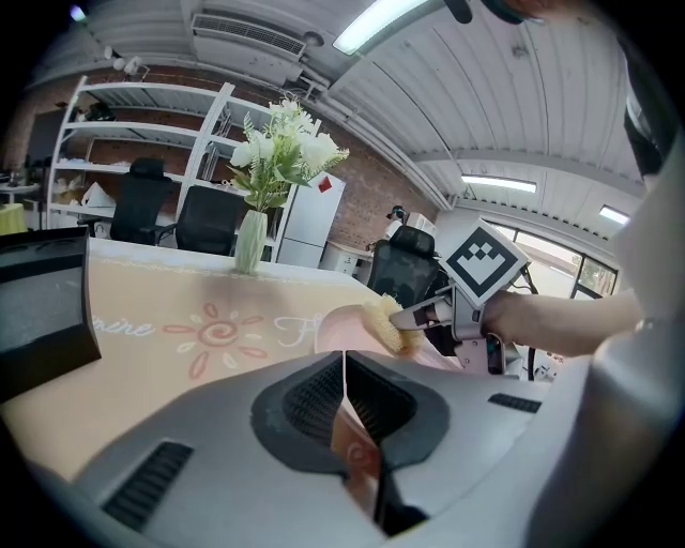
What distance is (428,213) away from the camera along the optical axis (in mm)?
3717

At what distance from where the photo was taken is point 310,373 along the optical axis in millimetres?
74

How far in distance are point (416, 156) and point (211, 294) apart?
11.752 feet

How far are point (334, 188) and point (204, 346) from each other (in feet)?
6.357

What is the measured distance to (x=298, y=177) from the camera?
0.225 meters

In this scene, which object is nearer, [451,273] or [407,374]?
[407,374]

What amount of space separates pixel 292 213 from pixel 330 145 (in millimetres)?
1577

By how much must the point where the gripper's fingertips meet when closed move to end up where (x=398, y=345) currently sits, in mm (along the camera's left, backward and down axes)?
(-76, -110, 54)

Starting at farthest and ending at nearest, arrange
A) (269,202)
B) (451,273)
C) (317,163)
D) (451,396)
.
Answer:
(269,202), (317,163), (451,273), (451,396)

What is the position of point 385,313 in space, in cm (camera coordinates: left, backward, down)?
(-7.1, -25.2, 6.5)

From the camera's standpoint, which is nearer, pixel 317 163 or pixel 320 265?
pixel 317 163

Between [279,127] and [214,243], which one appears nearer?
[279,127]

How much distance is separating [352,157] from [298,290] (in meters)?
2.732

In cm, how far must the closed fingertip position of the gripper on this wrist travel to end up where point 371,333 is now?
14.2

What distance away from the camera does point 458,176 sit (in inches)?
99.45

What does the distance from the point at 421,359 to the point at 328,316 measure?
0.158m

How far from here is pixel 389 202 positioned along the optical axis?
9.769ft

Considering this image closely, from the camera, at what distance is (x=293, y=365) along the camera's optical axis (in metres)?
0.082

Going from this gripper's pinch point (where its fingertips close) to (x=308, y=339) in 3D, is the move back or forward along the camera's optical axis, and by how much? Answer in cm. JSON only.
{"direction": "forward", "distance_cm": 8.6}

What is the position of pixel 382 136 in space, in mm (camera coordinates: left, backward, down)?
(-600, -1934, -2023)

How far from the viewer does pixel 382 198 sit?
2.863 meters

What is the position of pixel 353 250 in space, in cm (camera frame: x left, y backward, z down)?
(-17.8, -244.2, -33.6)

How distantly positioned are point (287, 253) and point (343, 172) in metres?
1.594

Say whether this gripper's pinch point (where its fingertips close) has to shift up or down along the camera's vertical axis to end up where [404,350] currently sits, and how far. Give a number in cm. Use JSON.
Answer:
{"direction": "down", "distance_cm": 6.4}

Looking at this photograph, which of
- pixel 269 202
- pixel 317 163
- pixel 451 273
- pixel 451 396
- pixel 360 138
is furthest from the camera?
pixel 360 138

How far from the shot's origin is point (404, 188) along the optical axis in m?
3.027

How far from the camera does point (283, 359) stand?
0.152m
